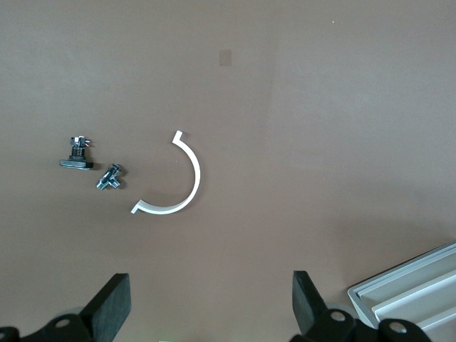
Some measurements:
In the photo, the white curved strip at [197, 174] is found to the left of the gripper.
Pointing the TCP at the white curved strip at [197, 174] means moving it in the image up.
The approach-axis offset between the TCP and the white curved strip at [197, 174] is 41 centimetres.
